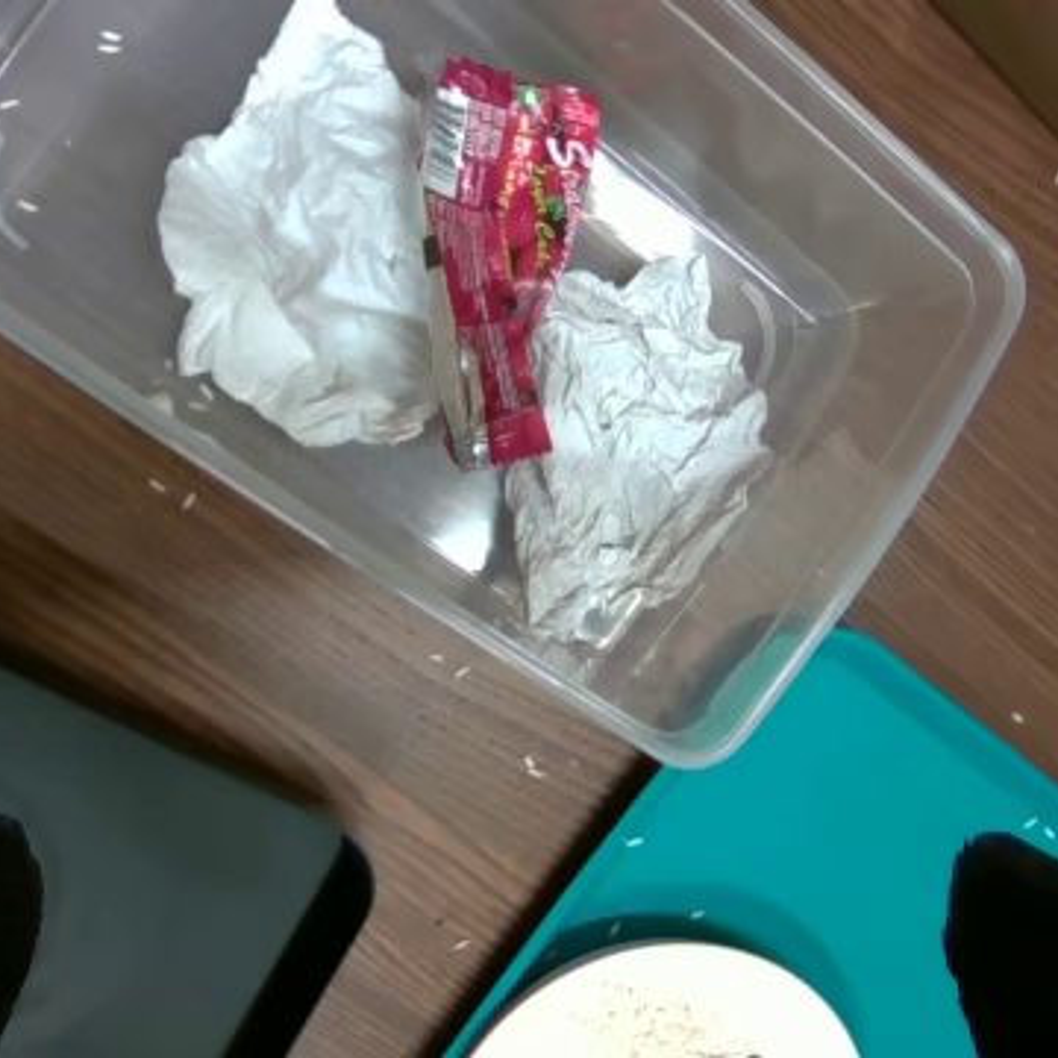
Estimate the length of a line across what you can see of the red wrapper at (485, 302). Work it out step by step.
Physical span ≈ 13.3 cm
Opposite edges: (461, 462), (519, 81)
Span in the image = √((519 − 461)² + (462 − 81)²) = 385 px
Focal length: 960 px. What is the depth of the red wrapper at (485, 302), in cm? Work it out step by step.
Depth = focal length × physical span ÷ span in the image = 960 × 13.3 ÷ 385 = 33.2 cm
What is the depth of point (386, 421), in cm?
32.9
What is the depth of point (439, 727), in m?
0.371
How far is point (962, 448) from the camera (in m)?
0.405
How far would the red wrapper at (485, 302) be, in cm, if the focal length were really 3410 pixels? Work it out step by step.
Depth = focal length × physical span ÷ span in the image = 3410 × 13.3 ÷ 385 = 117.8 cm
